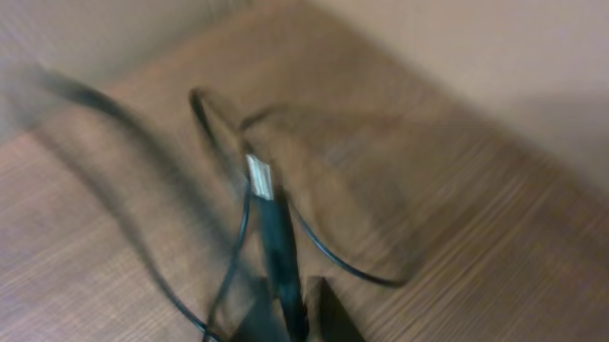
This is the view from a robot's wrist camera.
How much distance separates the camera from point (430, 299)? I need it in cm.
That's 17.4 cm.
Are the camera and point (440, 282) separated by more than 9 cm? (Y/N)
Y
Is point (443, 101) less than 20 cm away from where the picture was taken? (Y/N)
N
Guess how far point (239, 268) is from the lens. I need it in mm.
Around 184 mm.
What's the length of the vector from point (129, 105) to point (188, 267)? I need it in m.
It comes to 0.138 m.
